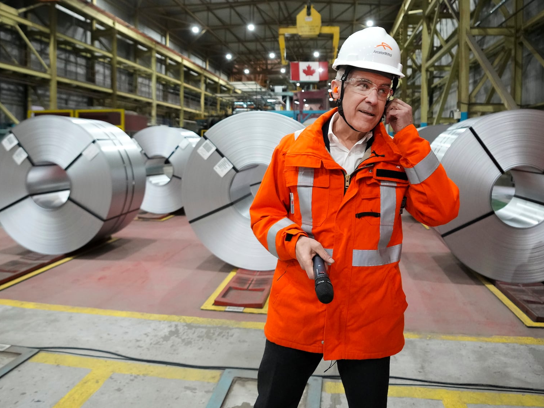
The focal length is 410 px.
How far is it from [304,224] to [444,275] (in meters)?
3.11

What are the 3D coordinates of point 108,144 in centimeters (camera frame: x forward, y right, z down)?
(442, -179, -65)

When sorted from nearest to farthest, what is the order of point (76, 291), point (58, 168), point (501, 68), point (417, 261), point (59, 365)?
1. point (59, 365)
2. point (76, 291)
3. point (417, 261)
4. point (58, 168)
5. point (501, 68)

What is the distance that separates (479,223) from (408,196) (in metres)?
2.56

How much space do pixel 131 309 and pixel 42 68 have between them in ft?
41.8

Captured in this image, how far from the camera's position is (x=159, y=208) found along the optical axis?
680 centimetres

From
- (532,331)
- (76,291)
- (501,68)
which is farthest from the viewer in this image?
(501,68)

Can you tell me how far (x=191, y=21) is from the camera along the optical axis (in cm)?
1900

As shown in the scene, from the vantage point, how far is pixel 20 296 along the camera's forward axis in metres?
3.35

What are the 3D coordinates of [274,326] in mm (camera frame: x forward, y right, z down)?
(1385, 7, 420)

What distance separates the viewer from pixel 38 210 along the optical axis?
4.42 metres

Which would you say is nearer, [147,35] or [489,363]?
[489,363]

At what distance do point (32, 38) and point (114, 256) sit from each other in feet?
37.6

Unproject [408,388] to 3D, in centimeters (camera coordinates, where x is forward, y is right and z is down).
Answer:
(217, 73, 99)

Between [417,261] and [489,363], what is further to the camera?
[417,261]

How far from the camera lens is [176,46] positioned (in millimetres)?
21672

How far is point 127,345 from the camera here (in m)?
2.59

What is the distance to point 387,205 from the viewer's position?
1.35m

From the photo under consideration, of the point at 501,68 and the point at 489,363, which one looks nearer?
the point at 489,363

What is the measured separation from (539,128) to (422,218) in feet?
9.07

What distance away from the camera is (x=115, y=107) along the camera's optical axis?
1534 centimetres

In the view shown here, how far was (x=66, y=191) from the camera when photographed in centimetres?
557

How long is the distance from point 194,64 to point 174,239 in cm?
1871
